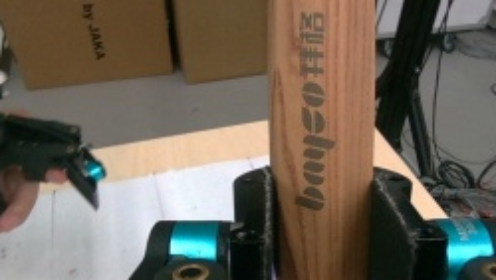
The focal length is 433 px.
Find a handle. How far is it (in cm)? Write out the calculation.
Pixel: (320, 140)
Opposite edges: (270, 158), (372, 158)
Span in the image = 372 − 270 = 102 px
Real span ≈ 2.2 cm
Depth = focal length × real span ÷ span in the image = 433 × 2.2 ÷ 102 = 9.3 cm
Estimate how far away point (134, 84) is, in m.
1.906
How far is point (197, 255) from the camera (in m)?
0.078
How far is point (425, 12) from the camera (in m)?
1.186
